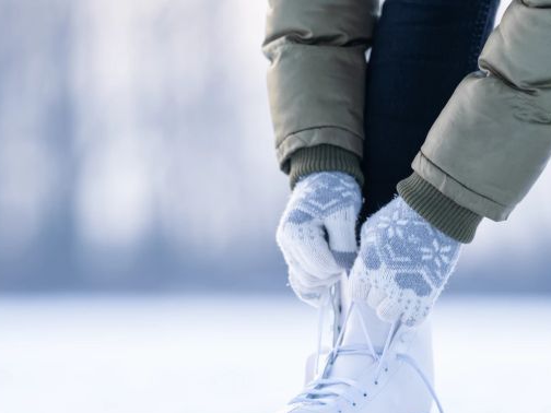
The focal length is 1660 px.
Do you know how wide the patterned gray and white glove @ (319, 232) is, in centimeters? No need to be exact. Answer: approximately 9cm
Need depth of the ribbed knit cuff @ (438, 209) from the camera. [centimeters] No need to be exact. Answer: approximately 182cm
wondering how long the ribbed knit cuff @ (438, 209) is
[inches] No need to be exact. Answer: approximately 4in
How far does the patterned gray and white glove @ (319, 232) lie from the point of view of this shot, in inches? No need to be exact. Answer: approximately 75in
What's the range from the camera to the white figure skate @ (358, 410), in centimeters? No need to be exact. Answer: approximately 186cm
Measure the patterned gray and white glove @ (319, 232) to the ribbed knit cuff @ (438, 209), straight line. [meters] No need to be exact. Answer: approximately 0.15m
